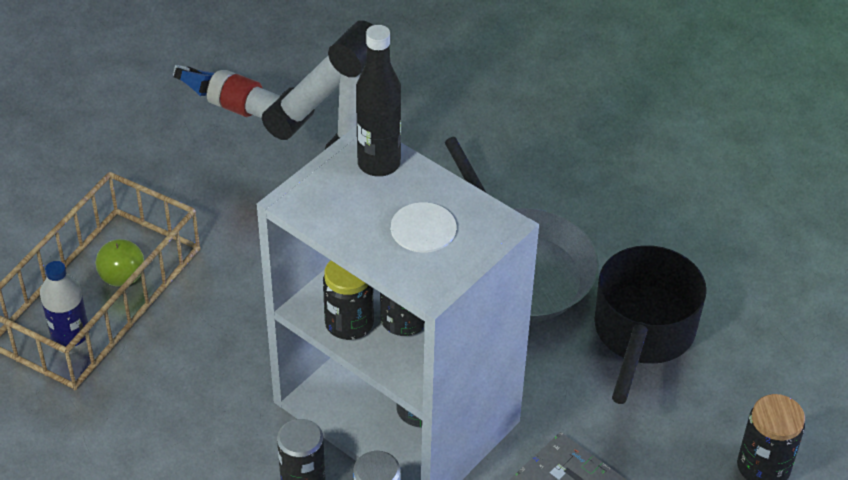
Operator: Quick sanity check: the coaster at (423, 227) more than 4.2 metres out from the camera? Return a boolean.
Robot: false
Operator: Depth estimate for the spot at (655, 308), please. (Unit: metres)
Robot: approx. 2.66 metres
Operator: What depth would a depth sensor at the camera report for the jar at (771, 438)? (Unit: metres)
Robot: approx. 2.34 metres
